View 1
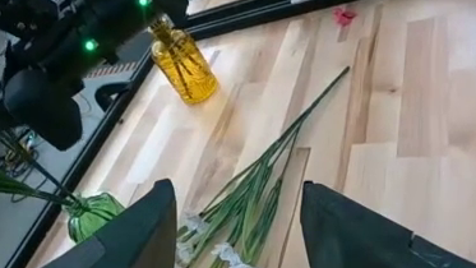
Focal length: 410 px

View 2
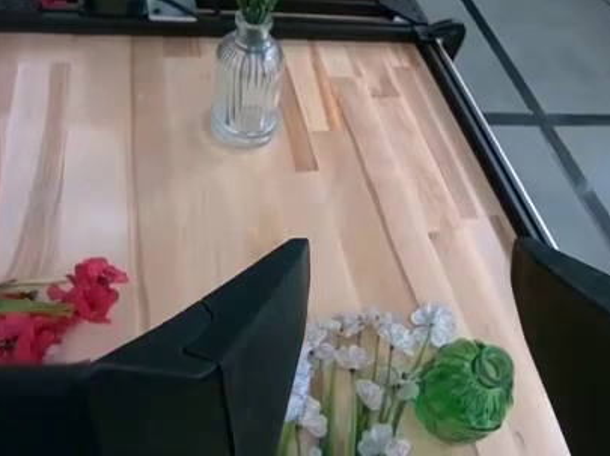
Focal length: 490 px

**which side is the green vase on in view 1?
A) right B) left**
B

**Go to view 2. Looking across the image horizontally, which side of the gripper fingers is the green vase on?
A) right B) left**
A

